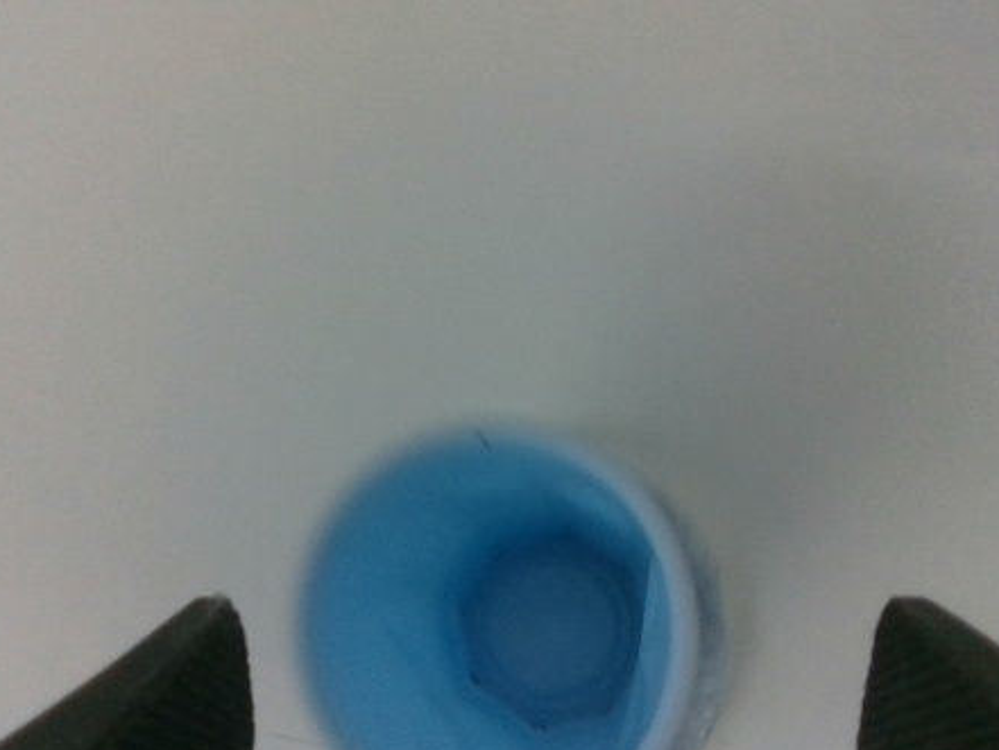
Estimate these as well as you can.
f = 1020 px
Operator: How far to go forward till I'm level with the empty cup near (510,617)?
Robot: Ignoring sideways offset, the empty cup near (510,617) is ahead of the fingertips along the gripper's axis by 117 mm.
